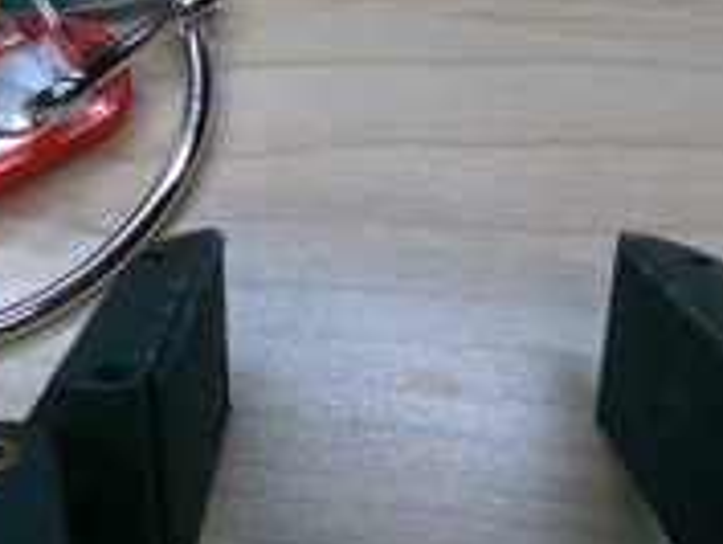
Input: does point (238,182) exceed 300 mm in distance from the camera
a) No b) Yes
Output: a
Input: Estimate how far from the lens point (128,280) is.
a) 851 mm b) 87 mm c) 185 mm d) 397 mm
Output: b
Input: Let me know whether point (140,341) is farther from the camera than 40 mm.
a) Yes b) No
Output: a
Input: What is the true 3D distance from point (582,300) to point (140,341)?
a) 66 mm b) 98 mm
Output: a
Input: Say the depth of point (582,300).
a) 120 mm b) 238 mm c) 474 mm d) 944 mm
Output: a
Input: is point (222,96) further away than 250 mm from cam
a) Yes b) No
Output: b
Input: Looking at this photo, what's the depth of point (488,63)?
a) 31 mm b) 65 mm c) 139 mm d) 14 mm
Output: c
